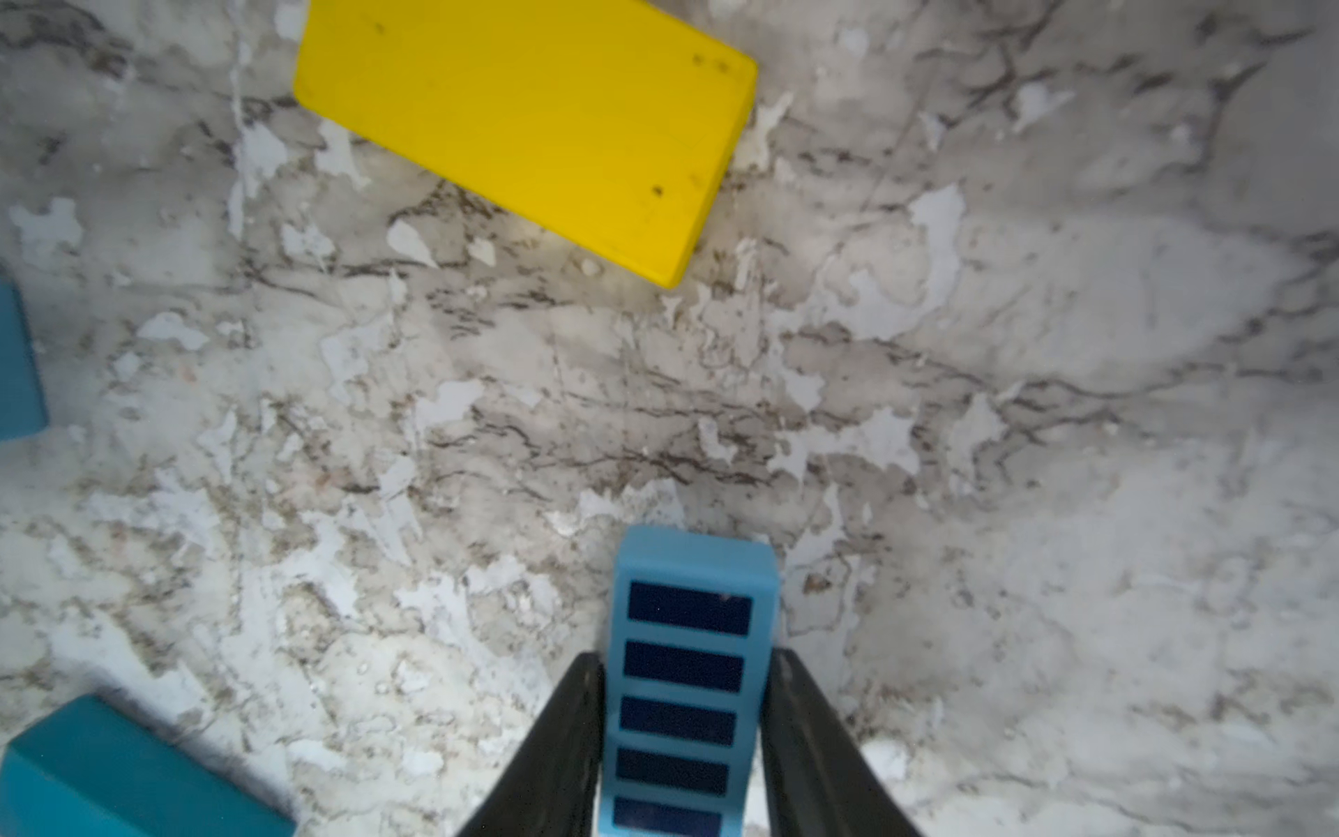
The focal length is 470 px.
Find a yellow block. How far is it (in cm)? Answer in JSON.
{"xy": [574, 106], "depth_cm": 6.4}
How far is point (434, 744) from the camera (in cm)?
11.0
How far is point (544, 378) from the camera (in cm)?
8.8
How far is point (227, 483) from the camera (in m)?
0.10
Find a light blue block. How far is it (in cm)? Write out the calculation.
Position in the image: (694, 585)
Opposite edges: (607, 678), (762, 698)
Span in pixels = √((762 - 607)² + (698 - 678)²) = 156 px
Real span ≈ 2.8 cm
Distance = focal length · real span / span in pixels = 470 · 2.8 / 156 = 8.4 cm
